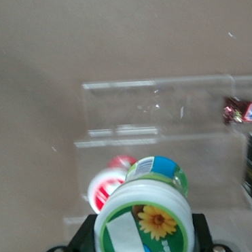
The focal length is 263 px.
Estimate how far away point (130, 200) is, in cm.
12.9
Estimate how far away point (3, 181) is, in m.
0.453
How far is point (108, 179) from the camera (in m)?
0.273
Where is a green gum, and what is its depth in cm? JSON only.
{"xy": [144, 241], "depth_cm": 13.1}
